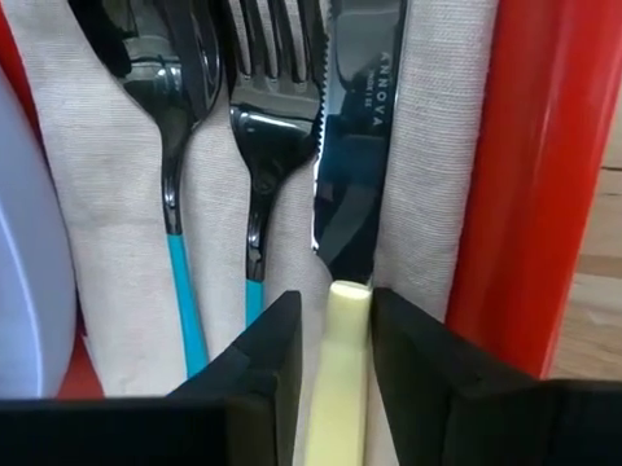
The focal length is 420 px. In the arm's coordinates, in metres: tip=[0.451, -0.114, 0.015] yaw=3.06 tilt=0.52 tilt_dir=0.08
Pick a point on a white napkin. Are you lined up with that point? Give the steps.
White napkin: at (97, 128)
Going straight down, the gripper lands at: (335, 305)
Offset right in the picture: about -0.073 m
Offset up in the picture: about 0.039 m
Picture right, in the arm's axes = (cos(yaw), sin(yaw)) = (cos(3.06), sin(3.06)) = (-0.997, 0.082)
Picture up, in the arm's axes = (-sin(yaw), cos(yaw)) = (-0.082, -0.997)
Move = offset right * picture right + offset up * picture up = -0.073 * (-0.997, 0.082) + 0.039 * (-0.082, -0.997) = (0.070, -0.045) m
Target = tip + move = (0.451, -0.114) + (0.070, -0.045) = (0.521, -0.159) m
Length of the move = sqrt(0.070^2 + (-0.045)^2) = 0.083 m
Lined up (within 0.02 m)? 0.083 >= 0.02, so no
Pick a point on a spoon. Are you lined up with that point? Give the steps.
Spoon: at (152, 36)
Going straight down, the gripper lands at: (335, 305)
Offset right in the picture: about -0.045 m
Offset up in the picture: about 0.063 m
Picture right, in the arm's axes = (cos(yaw), sin(yaw)) = (cos(3.06), sin(3.06)) = (-0.997, 0.082)
Picture up, in the arm's axes = (-sin(yaw), cos(yaw)) = (-0.082, -0.997)
Move = offset right * picture right + offset up * picture up = -0.045 * (-0.997, 0.082) + 0.063 * (-0.082, -0.997) = (0.040, -0.067) m
Target = tip + move = (0.451, -0.114) + (0.040, -0.067) = (0.491, -0.181) m
Length of the move = sqrt(0.040^2 + (-0.067)^2) = 0.078 m
Lined up (within 0.02 m)? 0.078 >= 0.02, so no
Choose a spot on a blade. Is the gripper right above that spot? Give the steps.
Blade: at (366, 44)
Going straight down, the gripper lands at: (335, 305)
Offset right in the picture: about 0.004 m
Offset up in the picture: about 0.062 m
Picture right, in the arm's axes = (cos(yaw), sin(yaw)) = (cos(3.06), sin(3.06)) = (-0.997, 0.082)
Picture up, in the arm's axes = (-sin(yaw), cos(yaw)) = (-0.082, -0.997)
Move = offset right * picture right + offset up * picture up = 0.004 * (-0.997, 0.082) + 0.062 * (-0.082, -0.997) = (-0.009, -0.061) m
Target = tip + move = (0.451, -0.114) + (-0.009, -0.061) = (0.442, -0.175) m
Length of the move = sqrt((-0.009)^2 + (-0.061)^2) = 0.062 m
Lined up (within 0.02 m)? 0.062 >= 0.02, so no
